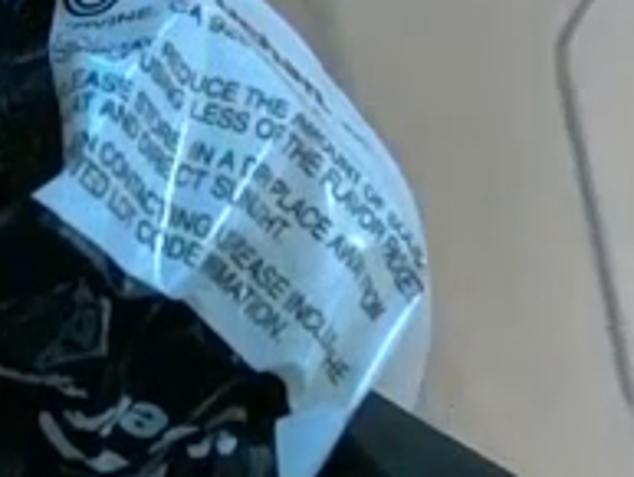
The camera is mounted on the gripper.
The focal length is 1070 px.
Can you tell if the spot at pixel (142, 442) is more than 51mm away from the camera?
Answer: Yes
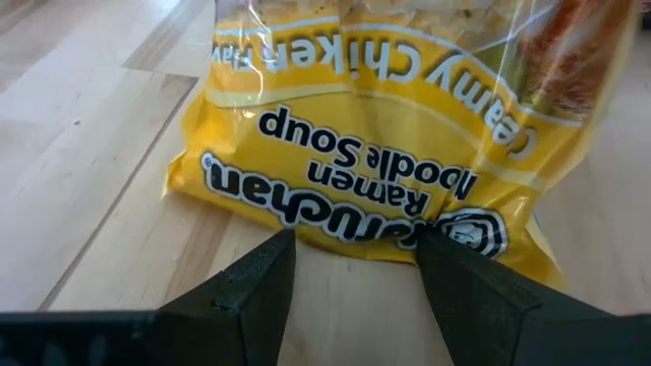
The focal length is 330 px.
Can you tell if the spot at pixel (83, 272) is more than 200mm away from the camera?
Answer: No
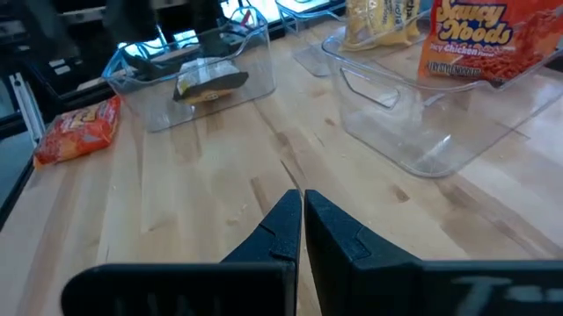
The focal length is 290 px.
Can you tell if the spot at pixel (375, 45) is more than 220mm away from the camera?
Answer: Yes
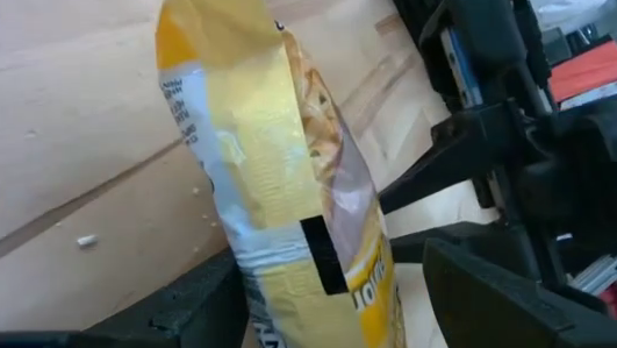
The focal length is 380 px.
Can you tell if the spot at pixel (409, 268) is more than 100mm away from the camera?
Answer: Yes
